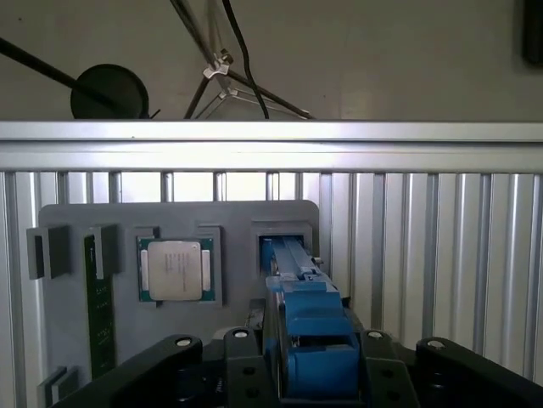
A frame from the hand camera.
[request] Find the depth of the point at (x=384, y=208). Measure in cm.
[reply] Around 25.0 centimetres.
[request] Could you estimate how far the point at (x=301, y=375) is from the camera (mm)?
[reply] Somewhere near 90 millimetres.
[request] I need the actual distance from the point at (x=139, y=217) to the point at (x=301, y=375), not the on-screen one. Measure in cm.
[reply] That's roughly 18.8 centimetres.
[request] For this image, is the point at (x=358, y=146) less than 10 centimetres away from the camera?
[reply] No
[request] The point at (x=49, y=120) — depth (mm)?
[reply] I'd estimate 246 millimetres.
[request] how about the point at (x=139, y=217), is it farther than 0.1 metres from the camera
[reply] Yes
